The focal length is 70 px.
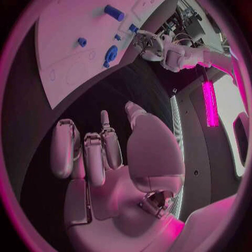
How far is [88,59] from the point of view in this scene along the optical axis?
0.150m

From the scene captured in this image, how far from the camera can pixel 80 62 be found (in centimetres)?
13.1

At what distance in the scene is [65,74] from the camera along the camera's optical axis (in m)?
0.114

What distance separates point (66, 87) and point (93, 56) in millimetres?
102

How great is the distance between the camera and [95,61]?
18.2cm

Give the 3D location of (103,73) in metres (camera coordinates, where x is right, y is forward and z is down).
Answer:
(-0.100, 0.308, -0.210)

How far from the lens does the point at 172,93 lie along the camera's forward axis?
7.069 ft

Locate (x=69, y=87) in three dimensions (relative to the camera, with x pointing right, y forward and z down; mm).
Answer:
(-154, 157, -87)

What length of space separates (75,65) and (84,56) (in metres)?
0.029

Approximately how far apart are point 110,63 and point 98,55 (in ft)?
0.407

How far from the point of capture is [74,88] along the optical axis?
0.587ft

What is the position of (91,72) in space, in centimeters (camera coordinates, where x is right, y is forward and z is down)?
(-11.2, 20.4, -14.9)

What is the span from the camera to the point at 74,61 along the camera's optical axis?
11.3 cm

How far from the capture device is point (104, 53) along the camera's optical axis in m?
0.188

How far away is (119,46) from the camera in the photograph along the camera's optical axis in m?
0.220
